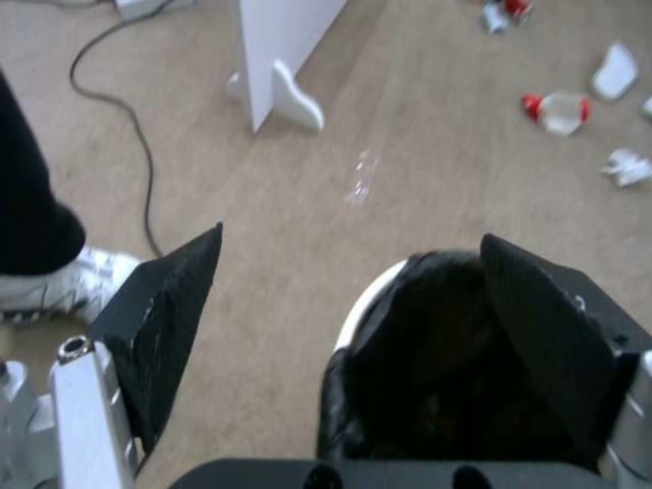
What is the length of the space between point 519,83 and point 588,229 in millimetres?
445

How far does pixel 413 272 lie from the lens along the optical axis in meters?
0.324

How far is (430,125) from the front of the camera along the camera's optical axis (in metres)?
0.885

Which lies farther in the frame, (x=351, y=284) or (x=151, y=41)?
(x=151, y=41)

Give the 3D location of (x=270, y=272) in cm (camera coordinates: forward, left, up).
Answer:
(63.8, 10.6, -4.1)

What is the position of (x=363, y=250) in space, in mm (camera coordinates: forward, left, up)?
(673, -76, -10)

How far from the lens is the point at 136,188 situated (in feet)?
2.392

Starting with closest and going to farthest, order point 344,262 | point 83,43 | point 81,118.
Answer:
point 344,262 < point 81,118 < point 83,43

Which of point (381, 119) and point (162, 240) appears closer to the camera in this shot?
point (162, 240)

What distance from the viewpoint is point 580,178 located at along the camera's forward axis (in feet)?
2.646

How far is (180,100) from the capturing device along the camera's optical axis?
0.893 m

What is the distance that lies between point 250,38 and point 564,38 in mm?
1122

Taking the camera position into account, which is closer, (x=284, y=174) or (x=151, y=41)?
(x=284, y=174)

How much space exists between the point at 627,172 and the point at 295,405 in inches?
34.70

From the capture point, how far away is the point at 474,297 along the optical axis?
0.336 metres

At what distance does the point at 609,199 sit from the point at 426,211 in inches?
17.62

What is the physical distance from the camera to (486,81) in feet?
3.296

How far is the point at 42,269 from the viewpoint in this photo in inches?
20.09

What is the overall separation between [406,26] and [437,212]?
67.2 centimetres

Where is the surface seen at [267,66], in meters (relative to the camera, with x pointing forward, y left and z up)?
(0.782, 0.139, 0.315)

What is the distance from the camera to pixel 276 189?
74.6 centimetres

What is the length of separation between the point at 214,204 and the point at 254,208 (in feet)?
0.282

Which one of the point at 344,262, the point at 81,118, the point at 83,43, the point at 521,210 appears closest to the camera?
the point at 344,262
